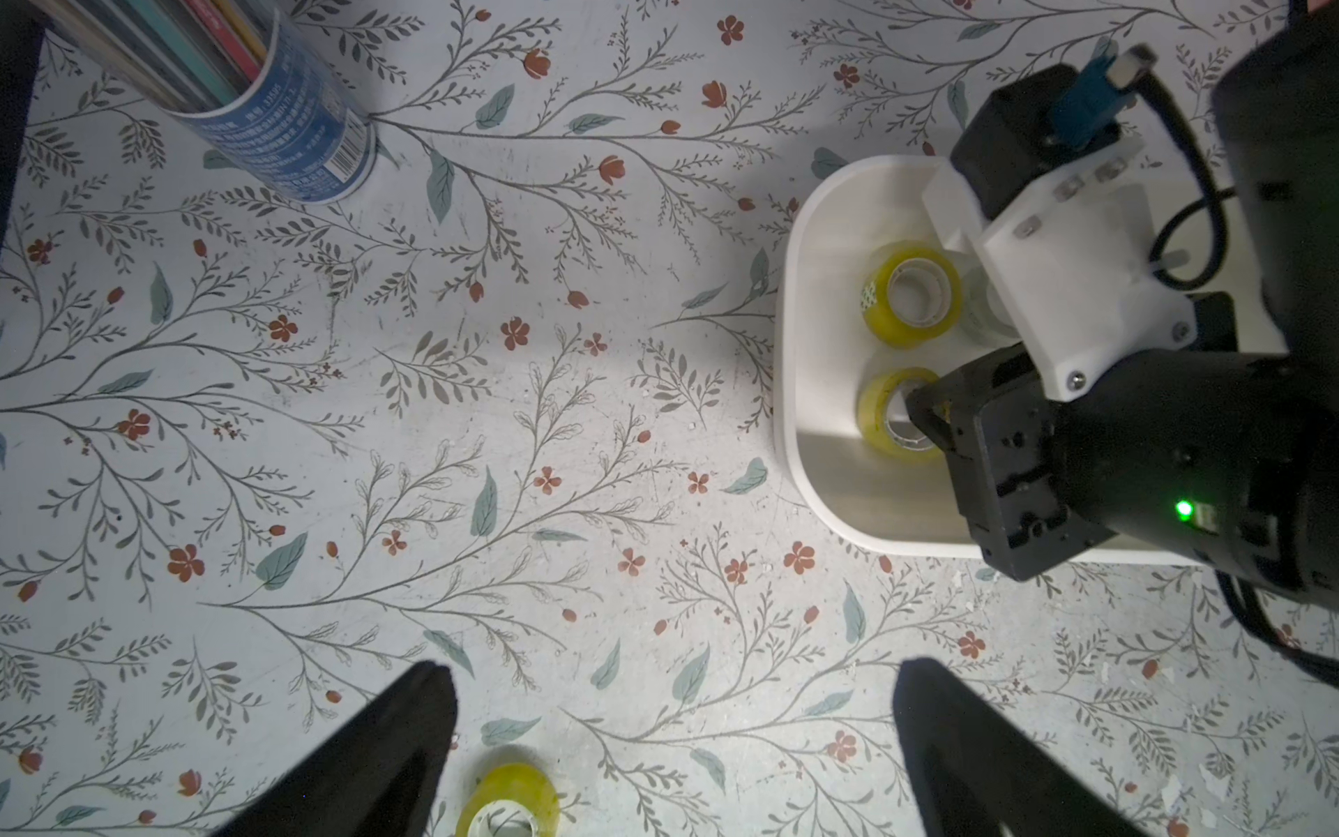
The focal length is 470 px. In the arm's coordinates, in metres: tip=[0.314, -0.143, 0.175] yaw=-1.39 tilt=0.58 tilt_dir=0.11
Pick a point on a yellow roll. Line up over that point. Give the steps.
Yellow roll: pixel (918, 280)
Where the gripper would land: (656, 550)
Offset right in the image: about 0.144 m
Offset up in the image: about 0.137 m
Image right, in the arm's axes = (cos(yaw), sin(yaw)) = (cos(-1.39), sin(-1.39)) = (0.180, -0.984)
Image up, in the arm's axes = (-sin(yaw), cos(yaw)) = (0.984, 0.180)
Move = offset right * image right + offset up * image up = 0.144 * (0.180, -0.984) + 0.137 * (0.984, 0.180) = (0.161, -0.117) m
New position = tip + move = (0.314, -0.143) + (0.161, -0.117) = (0.475, -0.260) m
Length of the move = sqrt(0.161^2 + (-0.117)^2) = 0.199 m
Lined up before the move (within 0.02 m)? 0.199 >= 0.02, so no
